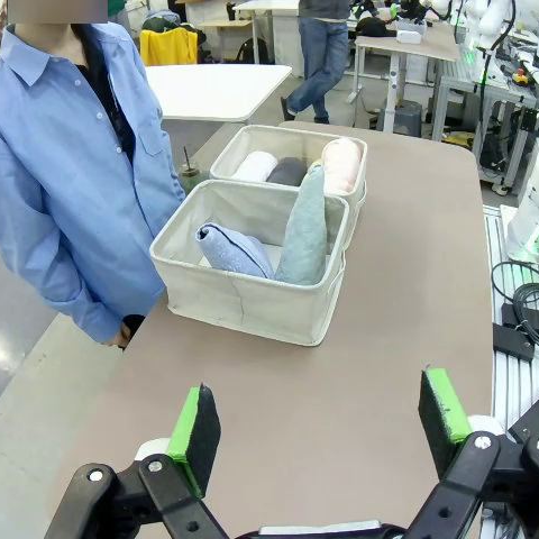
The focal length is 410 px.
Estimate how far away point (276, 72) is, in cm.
156.9
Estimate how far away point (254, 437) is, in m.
0.54
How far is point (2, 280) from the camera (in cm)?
204.2
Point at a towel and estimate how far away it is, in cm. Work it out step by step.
Position in the image: (302, 266)
Opposite edges: (289, 221), (326, 230)
Apparent size = √((326 − 289)² + (230 − 221)²) = 38 px
Real size ≈ 6.2 cm
Depth = focal length × real size ÷ apparent size = 410 × 6.2 ÷ 38 = 66.9 cm
